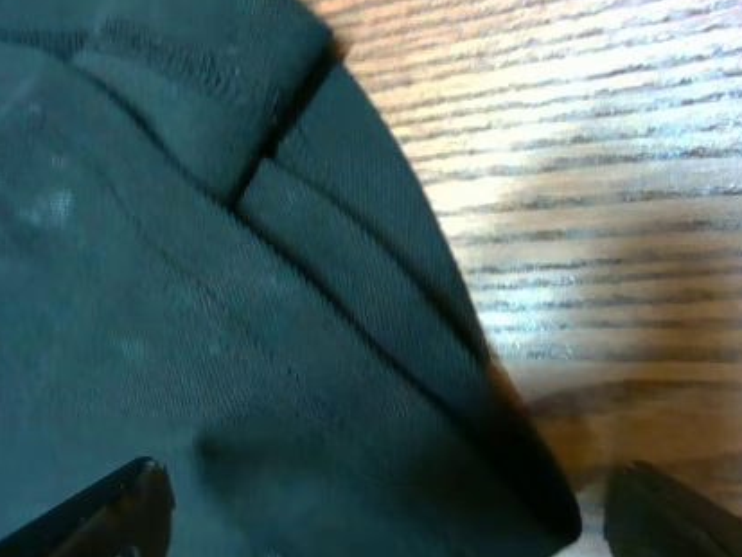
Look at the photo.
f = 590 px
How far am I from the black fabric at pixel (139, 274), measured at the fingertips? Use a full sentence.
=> From the fingertips, the distance to the black fabric at pixel (139, 274) comes to 6.6 cm.
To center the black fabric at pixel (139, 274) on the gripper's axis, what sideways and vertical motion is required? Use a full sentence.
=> The sideways and vertical offset from the gripper's axis to the black fabric at pixel (139, 274) is 5.1 cm to the left and 2.3 cm up.
